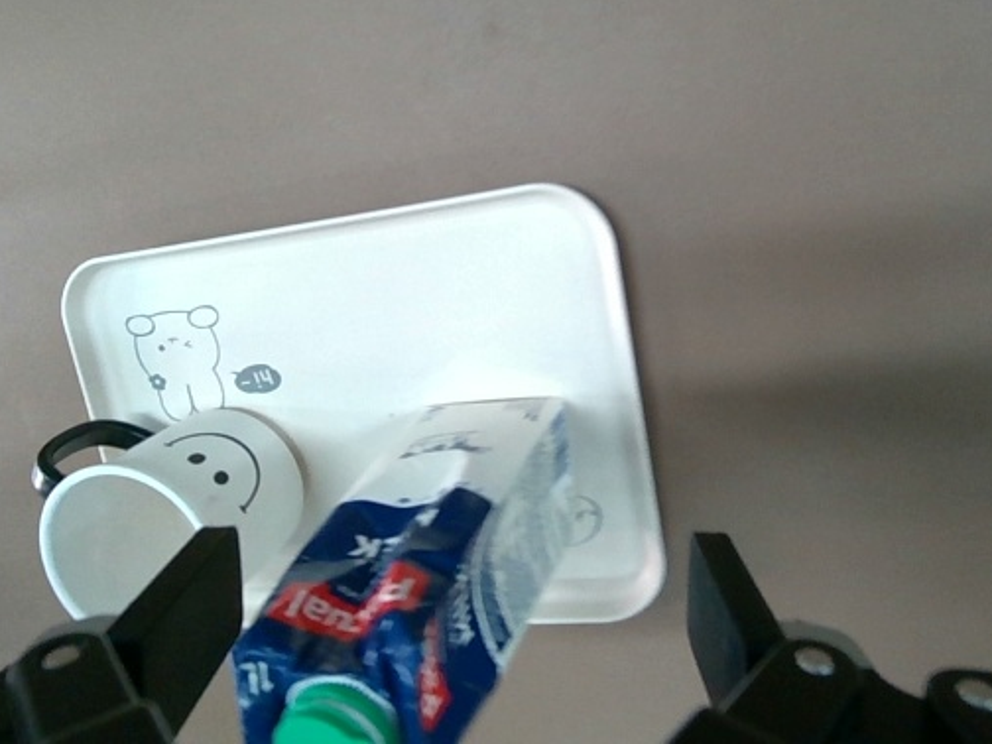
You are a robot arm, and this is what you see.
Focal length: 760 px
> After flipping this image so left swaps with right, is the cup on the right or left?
Right
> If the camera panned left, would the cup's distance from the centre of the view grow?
No
